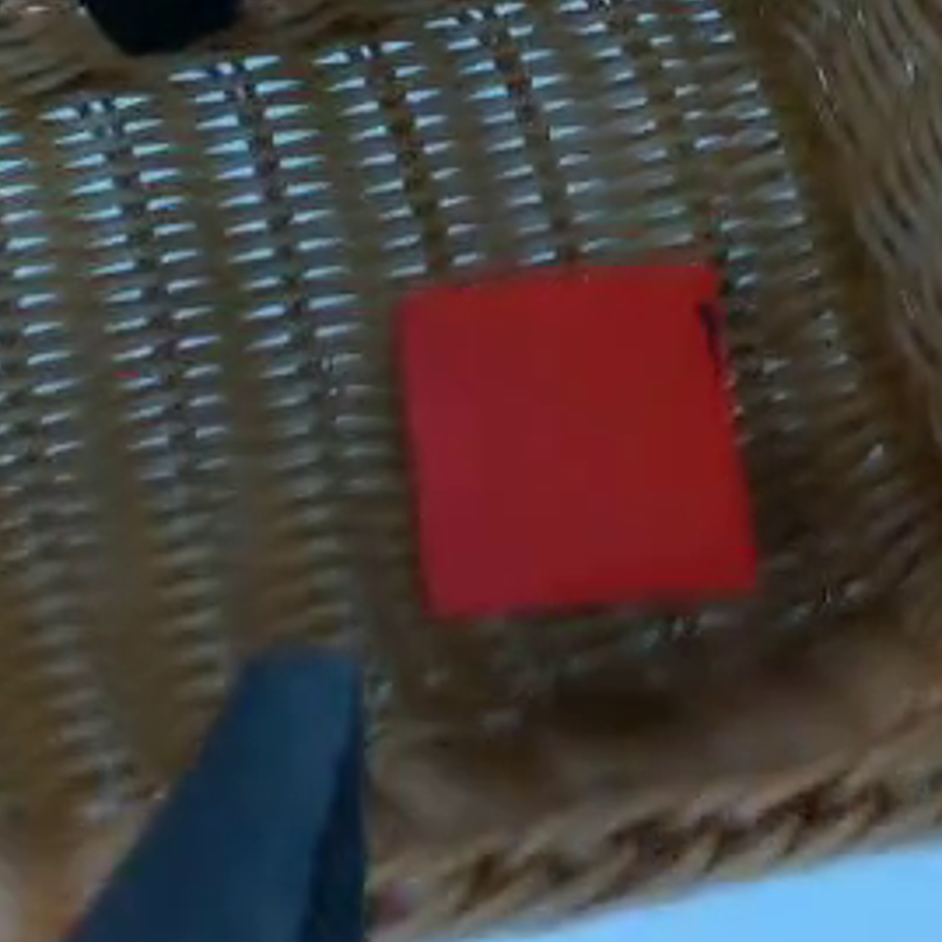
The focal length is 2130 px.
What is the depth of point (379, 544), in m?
0.462
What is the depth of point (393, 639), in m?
0.455
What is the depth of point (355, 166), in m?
0.496
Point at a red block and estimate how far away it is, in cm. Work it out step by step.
Position in the image: (579, 478)
Edges: (555, 274), (595, 604)
Apparent span = sqrt((595 - 555)^2 + (604 - 274)^2) = 332 px
Physical span ≈ 6.6 cm
Depth = focal length * physical span / apparent span = 2130 * 6.6 / 332 = 42.3 cm
